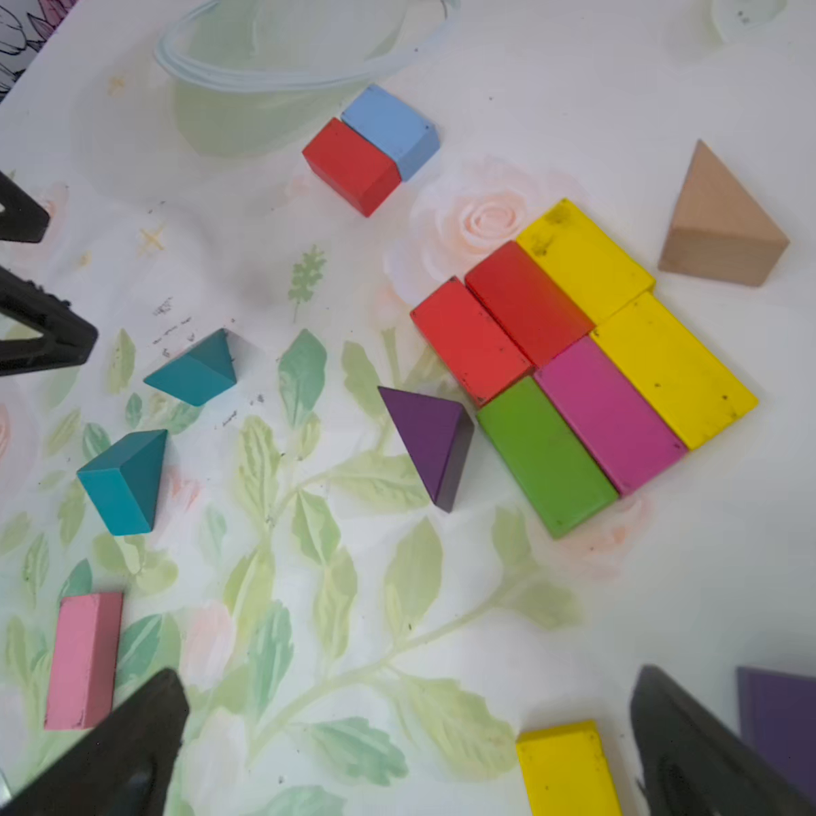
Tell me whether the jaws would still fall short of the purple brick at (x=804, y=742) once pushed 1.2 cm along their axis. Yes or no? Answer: yes
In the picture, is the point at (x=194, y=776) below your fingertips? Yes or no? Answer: Yes.
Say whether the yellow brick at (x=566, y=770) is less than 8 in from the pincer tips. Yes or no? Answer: yes
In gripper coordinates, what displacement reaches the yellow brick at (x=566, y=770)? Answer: 5.6 cm right; 8.5 cm down; 3.1 cm forward.
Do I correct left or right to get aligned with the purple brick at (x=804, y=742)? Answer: Right.
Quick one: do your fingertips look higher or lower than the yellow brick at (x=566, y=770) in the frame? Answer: Higher.
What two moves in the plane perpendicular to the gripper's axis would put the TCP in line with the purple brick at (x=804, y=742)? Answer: 12.5 cm right; 5.9 cm down.
